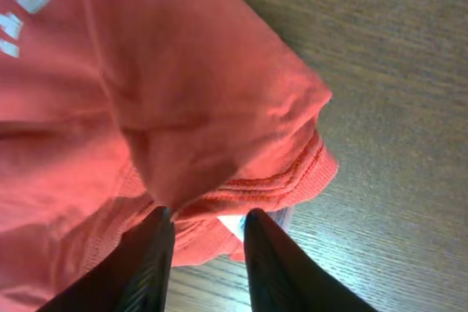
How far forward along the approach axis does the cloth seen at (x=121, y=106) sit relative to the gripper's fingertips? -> Roughly 4.2 cm
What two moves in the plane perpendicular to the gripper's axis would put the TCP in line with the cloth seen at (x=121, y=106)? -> Left by 3.5 cm / up by 4.1 cm
